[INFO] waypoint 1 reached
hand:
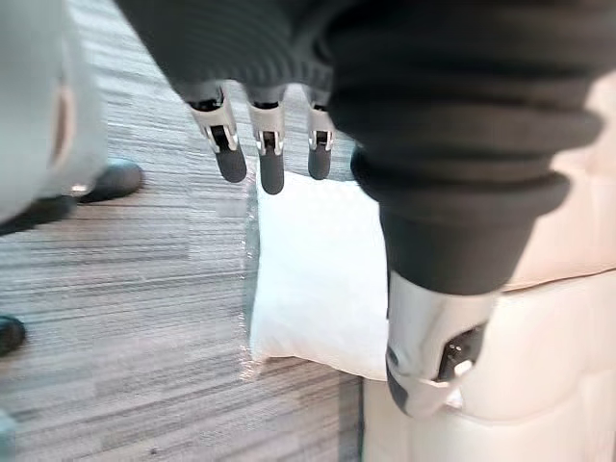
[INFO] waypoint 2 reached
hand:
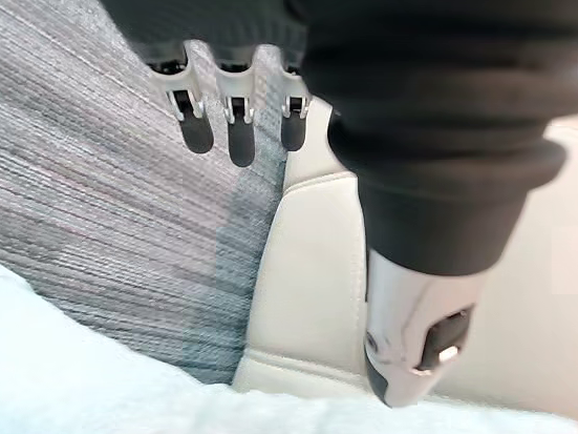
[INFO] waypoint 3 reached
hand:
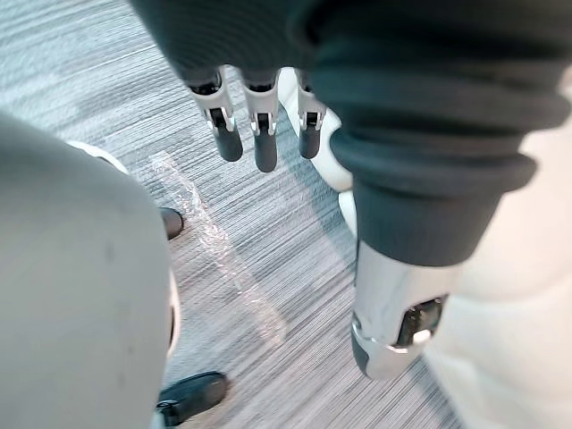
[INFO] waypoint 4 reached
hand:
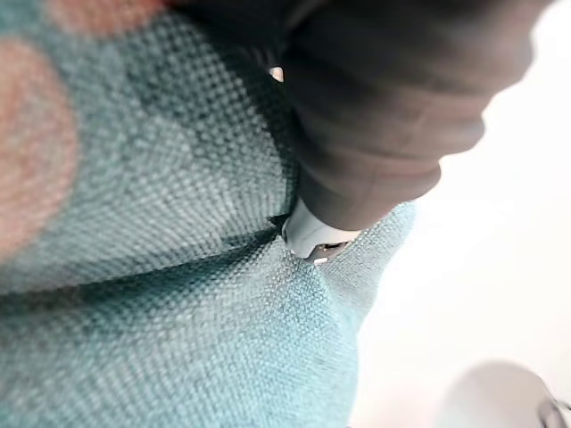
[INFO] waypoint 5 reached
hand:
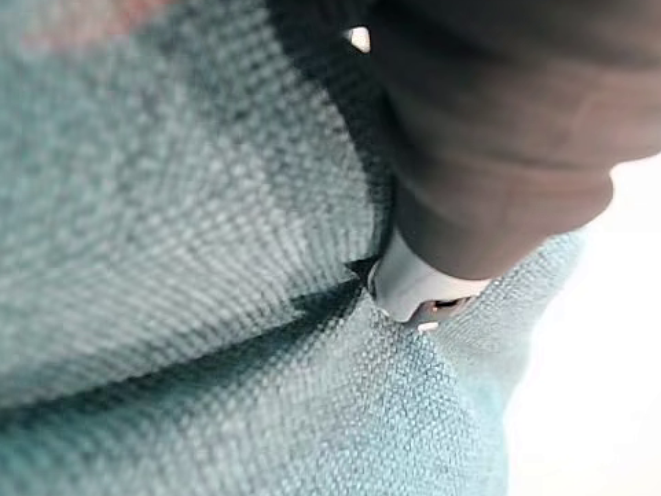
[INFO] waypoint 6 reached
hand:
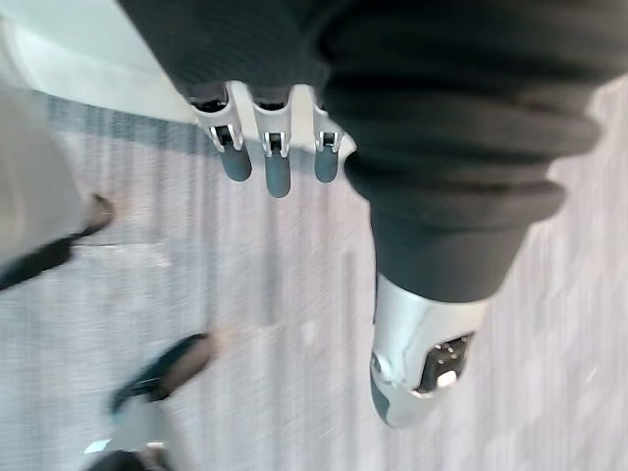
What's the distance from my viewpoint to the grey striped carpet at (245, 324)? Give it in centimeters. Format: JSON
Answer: {"result_cm": 58.5}
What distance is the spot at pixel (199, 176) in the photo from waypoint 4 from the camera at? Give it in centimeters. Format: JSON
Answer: {"result_cm": 7.1}
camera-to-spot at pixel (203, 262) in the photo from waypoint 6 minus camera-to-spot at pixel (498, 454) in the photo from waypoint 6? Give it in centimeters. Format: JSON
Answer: {"result_cm": -42.8}
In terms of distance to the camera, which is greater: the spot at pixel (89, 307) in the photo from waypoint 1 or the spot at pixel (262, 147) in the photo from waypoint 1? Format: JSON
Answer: {"result": "spot at pixel (89, 307) in the photo from waypoint 1"}
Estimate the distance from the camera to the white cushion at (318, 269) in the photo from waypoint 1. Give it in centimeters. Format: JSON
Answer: {"result_cm": 47.8}
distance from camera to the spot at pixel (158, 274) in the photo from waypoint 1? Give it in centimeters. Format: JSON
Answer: {"result_cm": 54.1}
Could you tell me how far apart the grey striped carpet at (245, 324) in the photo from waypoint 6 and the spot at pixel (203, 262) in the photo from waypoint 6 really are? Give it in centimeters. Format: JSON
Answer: {"result_cm": 14.6}
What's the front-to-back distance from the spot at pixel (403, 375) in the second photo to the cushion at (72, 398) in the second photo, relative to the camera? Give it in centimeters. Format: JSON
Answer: {"result_cm": 6.0}
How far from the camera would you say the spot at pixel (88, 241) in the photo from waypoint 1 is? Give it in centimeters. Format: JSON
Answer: {"result_cm": 49.8}
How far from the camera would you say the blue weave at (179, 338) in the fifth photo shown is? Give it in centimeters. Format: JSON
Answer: {"result_cm": 7.9}
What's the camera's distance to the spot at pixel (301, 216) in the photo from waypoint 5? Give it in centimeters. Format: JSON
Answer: {"result_cm": 7.9}
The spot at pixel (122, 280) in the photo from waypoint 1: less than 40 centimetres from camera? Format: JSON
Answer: {"result": false}
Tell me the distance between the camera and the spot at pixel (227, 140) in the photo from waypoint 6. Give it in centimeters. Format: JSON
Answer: {"result_cm": 14.7}
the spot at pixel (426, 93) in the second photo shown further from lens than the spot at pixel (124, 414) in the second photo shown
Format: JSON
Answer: {"result": false}
